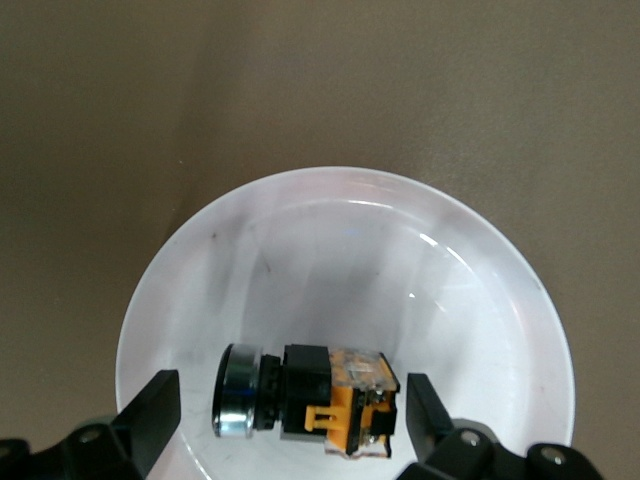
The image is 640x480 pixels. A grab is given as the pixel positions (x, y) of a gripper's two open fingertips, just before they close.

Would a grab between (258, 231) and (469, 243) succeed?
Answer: No

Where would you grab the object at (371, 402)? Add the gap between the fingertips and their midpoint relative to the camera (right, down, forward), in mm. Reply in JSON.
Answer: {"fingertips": [[212, 361], [420, 380]], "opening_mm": 89, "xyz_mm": [-4, 55, 165]}

